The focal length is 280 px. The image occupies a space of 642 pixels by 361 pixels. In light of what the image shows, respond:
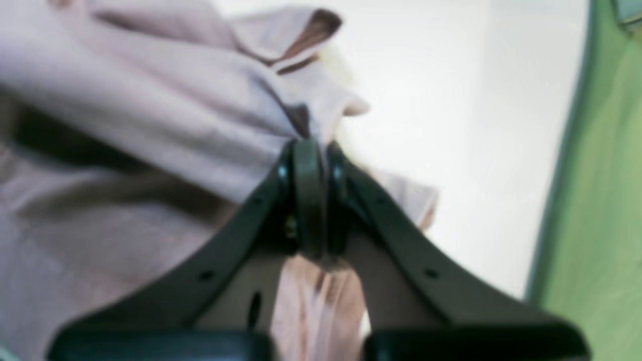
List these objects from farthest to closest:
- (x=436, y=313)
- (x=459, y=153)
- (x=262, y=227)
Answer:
1. (x=459, y=153)
2. (x=262, y=227)
3. (x=436, y=313)

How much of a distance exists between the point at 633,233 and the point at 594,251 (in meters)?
0.056

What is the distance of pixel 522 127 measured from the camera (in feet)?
0.729

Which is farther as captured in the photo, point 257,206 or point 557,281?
point 557,281

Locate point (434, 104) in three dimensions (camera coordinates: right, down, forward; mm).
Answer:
(83, -57, 204)

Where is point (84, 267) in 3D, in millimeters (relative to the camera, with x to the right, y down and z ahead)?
(-116, 42, 132)

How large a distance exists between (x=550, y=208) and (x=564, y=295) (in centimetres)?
7.0

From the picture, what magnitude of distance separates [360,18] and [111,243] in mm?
206

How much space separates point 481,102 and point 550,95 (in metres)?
0.073

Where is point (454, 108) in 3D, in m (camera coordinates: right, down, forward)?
(0.101, -0.055, 0.208)

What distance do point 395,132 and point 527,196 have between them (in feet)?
0.404

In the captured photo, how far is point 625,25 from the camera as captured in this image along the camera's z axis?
0.258 meters

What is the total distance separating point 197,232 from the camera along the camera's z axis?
0.140 metres

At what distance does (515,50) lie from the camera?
0.743 ft

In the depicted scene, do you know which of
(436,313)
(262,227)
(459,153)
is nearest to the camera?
(436,313)

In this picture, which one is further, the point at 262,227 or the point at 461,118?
the point at 461,118

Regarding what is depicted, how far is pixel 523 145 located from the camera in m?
0.221

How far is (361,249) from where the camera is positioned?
0.084 meters

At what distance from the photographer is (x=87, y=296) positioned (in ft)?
0.434

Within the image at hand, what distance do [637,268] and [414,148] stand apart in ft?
0.807

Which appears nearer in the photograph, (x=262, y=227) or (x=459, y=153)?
(x=262, y=227)

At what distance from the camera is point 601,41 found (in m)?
0.250

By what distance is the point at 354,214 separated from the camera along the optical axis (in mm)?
85
